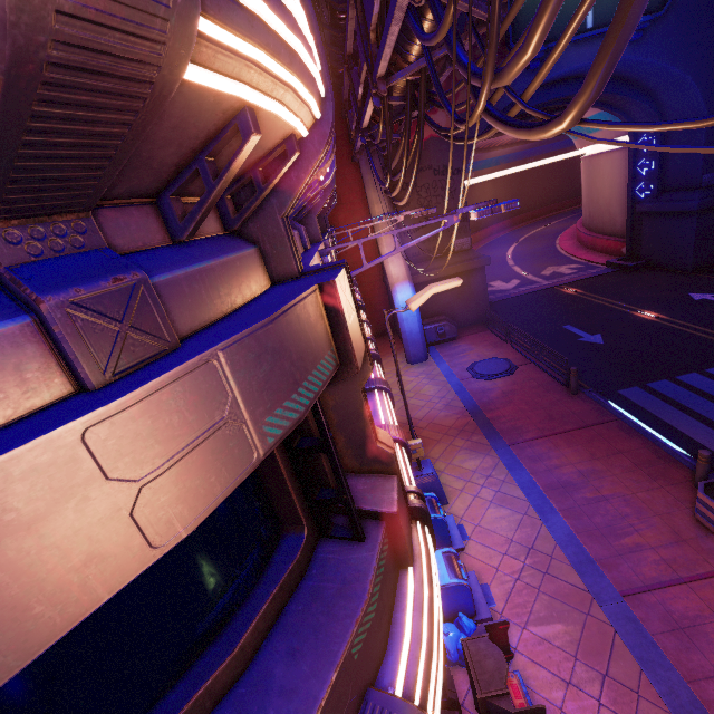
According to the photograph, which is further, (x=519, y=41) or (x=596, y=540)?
(x=596, y=540)

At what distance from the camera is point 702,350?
558 inches

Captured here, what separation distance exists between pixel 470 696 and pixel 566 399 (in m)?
9.97

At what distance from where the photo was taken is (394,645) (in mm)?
3043

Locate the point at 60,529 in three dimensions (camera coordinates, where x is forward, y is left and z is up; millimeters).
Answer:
(1183, 981, -571)

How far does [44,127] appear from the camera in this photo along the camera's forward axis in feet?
3.53

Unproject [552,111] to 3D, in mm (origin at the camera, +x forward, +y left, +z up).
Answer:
(23484, -12880, 16182)

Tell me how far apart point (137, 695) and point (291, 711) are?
91 cm

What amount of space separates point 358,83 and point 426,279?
432 inches

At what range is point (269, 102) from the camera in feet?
6.02

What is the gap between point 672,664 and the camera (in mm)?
5969

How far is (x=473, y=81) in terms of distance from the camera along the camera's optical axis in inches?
204

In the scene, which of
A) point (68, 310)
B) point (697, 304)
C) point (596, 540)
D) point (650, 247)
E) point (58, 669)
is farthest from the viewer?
point (650, 247)

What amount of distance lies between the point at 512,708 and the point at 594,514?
5.73m

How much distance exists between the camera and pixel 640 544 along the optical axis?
25.8 ft

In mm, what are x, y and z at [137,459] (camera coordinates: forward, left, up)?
(1338, 822, -383)

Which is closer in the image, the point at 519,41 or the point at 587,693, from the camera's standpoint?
the point at 519,41

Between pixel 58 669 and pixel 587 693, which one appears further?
pixel 587 693

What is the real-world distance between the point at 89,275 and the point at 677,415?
49.7ft

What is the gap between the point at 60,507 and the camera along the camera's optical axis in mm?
1179

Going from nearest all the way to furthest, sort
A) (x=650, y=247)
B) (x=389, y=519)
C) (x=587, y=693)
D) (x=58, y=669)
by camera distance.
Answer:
(x=58, y=669), (x=389, y=519), (x=587, y=693), (x=650, y=247)

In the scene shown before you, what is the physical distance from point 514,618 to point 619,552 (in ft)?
9.29

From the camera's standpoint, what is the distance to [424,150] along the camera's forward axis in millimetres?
18953
